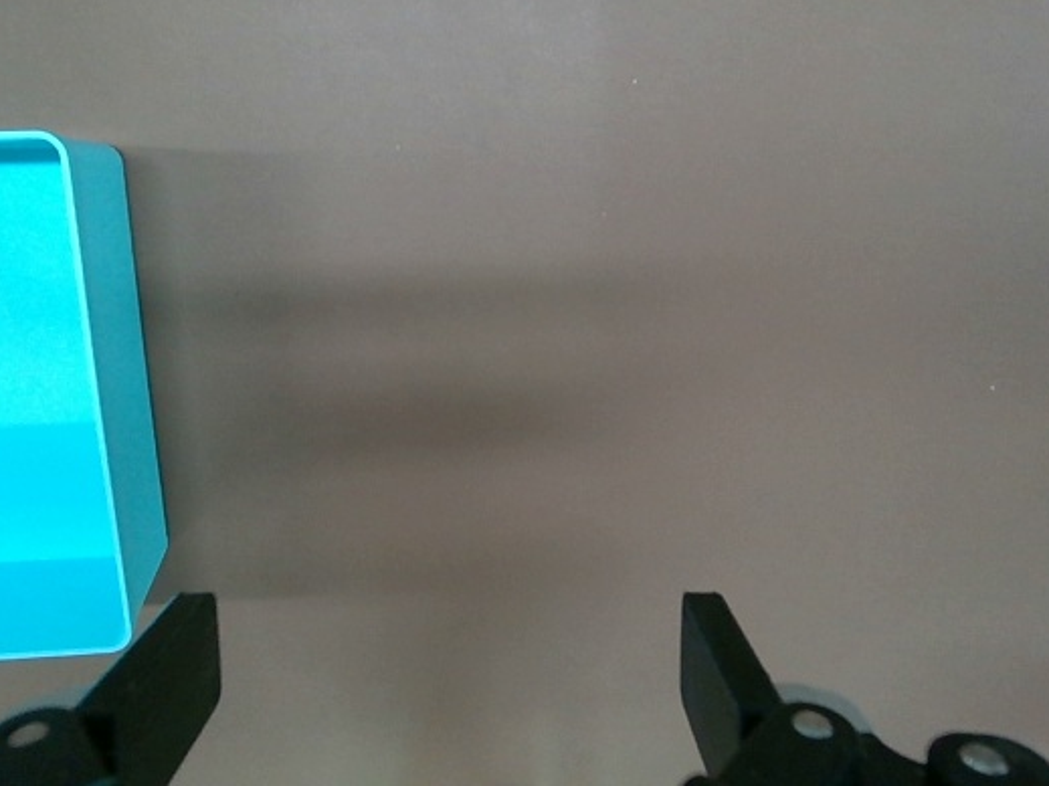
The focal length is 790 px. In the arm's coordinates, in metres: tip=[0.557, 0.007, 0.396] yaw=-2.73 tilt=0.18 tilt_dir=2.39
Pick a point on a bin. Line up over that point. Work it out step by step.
Bin: at (136, 425)
Spot straight below the gripper: (443, 255)
Offset right in the picture ≈ -0.207 m
Offset up in the picture ≈ -0.099 m
Picture right, in the arm's axes = (cos(yaw), sin(yaw)) = (cos(-2.73), sin(-2.73)) = (-0.916, -0.400)
Picture up, in the arm's axes = (-sin(yaw), cos(yaw)) = (0.400, -0.916)
Move = offset right * picture right + offset up * picture up = -0.207 * (-0.916, -0.400) + (-0.099) * (0.400, -0.916) = (0.150, 0.173) m
Target = tip + move = (0.557, 0.007) + (0.150, 0.173) = (0.707, 0.180) m
Distance to move = sqrt(0.150^2 + 0.173^2) = 0.229 m
Lined up already (within 0.02 m)? 0.229 >= 0.02, so no
